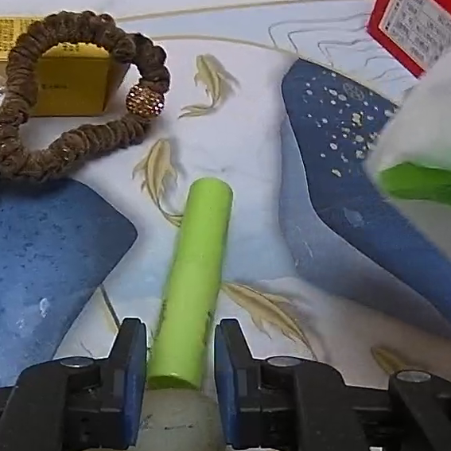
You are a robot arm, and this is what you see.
(1) Should I tell a person facing the camera to turn to their right from the brown scrunchie to find the green tube?
Solution: No
(2) Suppose the green tube leans over sideways onto the brown scrunchie. Which side of the green tube should be propped, left or right, camera's view?
Solution: Left
(3) Would the yellow box at (77,79) be left of centre in a horizontally flipped copy of this image?
Solution: No
(4) Viewing this photo on a small screen that starts at the top and scrolls down, which of the green tube or the brown scrunchie comes into view first?
Solution: The brown scrunchie
